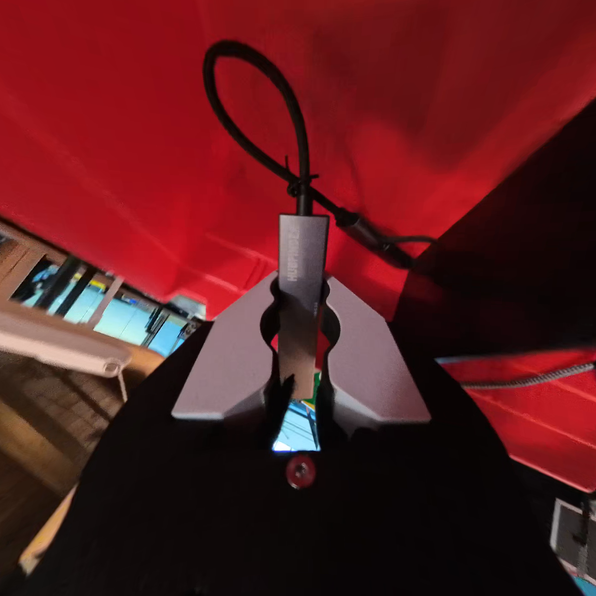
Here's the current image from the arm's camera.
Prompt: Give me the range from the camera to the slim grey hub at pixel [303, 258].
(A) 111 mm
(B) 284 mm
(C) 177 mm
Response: A

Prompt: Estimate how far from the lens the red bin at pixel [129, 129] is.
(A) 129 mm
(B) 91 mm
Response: B

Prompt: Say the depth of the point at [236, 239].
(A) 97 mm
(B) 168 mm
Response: B

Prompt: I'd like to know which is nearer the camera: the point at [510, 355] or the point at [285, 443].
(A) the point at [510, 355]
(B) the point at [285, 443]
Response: A

